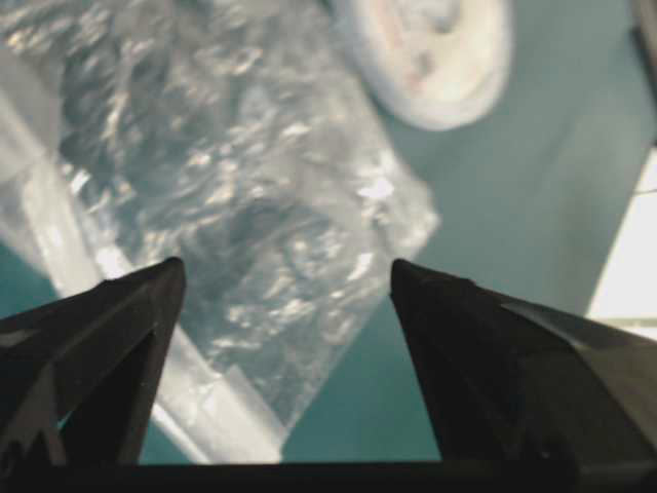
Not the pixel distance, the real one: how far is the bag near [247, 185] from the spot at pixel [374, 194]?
9.2 centimetres.

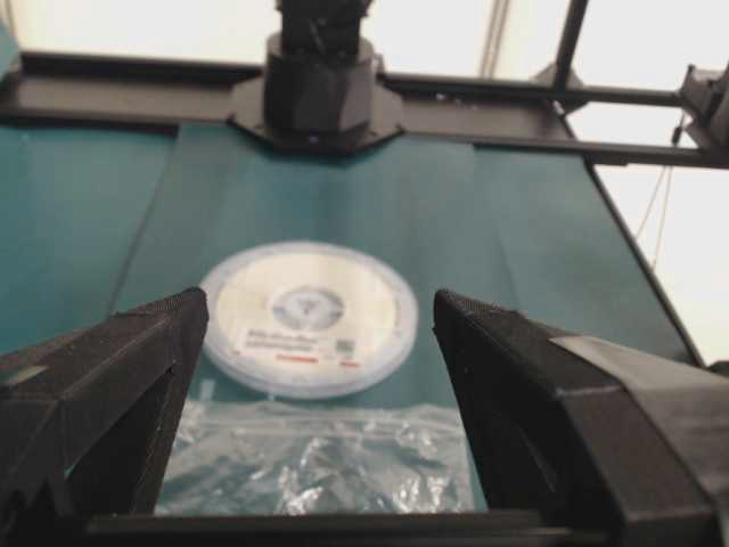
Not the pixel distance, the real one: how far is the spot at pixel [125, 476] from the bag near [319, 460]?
35.2 centimetres.

